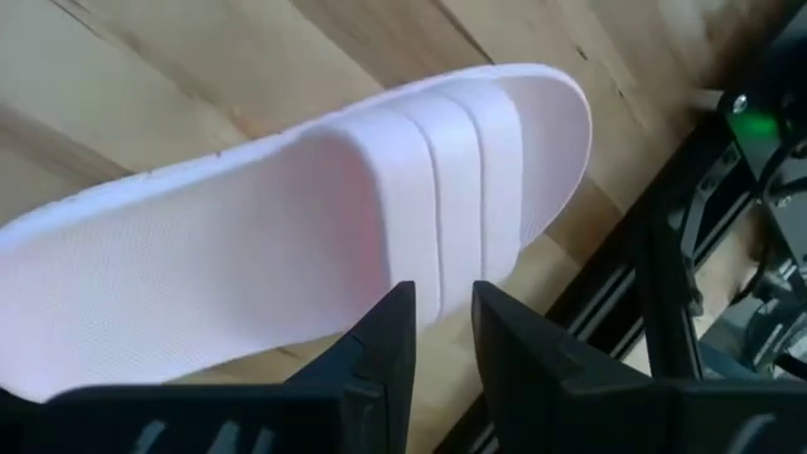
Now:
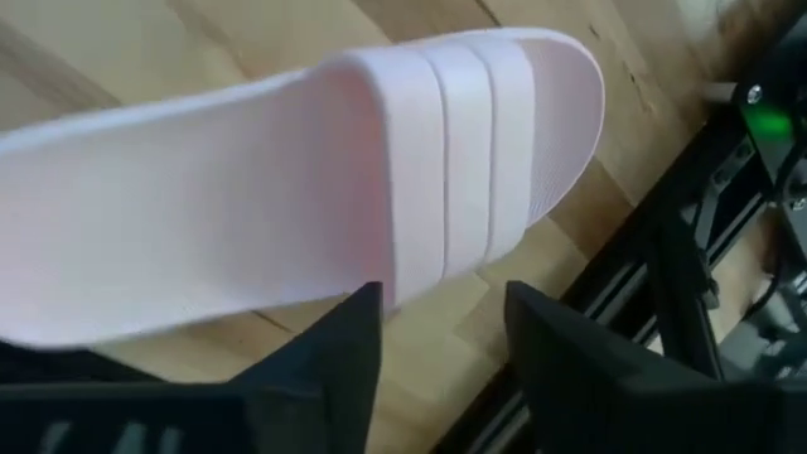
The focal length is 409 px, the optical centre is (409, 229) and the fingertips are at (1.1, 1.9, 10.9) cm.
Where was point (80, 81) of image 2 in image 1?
[78, 151]
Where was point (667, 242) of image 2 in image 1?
[657, 245]
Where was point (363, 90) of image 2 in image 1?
[356, 161]
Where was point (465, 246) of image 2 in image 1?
[460, 286]
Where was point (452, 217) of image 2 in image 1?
[445, 261]
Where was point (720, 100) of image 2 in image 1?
[707, 108]
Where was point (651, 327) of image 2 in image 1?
[638, 328]
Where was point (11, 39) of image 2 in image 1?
[10, 118]
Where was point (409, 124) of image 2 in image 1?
[400, 184]
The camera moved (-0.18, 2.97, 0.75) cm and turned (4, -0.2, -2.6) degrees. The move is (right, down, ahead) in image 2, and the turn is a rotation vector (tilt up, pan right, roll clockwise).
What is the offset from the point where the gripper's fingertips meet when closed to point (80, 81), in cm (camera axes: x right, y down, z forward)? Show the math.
In image 1: (78, 151)
Lens distortion: small
Without the rotation = (78, 151) rotated by (-4, 0.2, 2.6) degrees = (87, 166)
Parallax in y = 166 - 81 = 85 px
Pixels from centre = 166 - 229 = -63 px
Depth = (focal length * move down - pixels from centre * move ahead) / parallax = (409 * 2.97 - (-63) * 0.75) / 85 = (1214.73 - (-47.25)) / 85 = 1261.98 / 85 = 14.8 cm
Right of the camera: about -12.1 cm
Down from the camera: about -5.4 cm
From the fingertips = (right, down, depth) - fingertips = (-12.1, -5.4, 14.8) - (1.1, 1.9, 10.9) = (-13.2, -7.3, 3.9) cm
Between the fingers? no
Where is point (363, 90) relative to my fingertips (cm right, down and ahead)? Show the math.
In image 1: (356, 161)
Lens distortion: small
Without the rotation = (356, 161) rotated by (-4, 0.2, 2.6) degrees = (360, 188)
Parallax in y = 188 - 90 = 98 px
Pixels from centre = 188 - 229 = -41 px
Depth = (focal length * move down - pixels from centre * move ahead) / parallax = (409 * 2.97 - (-41) * 0.75) / 98 = (1214.73 - (-30.75)) / 98 = 1245.48 / 98 = 12.7 cm
Right of the camera = (x - centre x) * depth / focal length = (363 - 409) * 12.7 / 409 = -1.4 cm
Down from the camera = (y - centre y) * depth / focal length = (90 - 229) * 12.7 / 409 = -4.3 cm
From the fingertips = (right, down, depth) - fingertips = (-1.4, -4.3, 12.7) - (1.1, 1.9, 10.9) = (-2.5, -6.2, 1.8) cm
Between the fingers? no
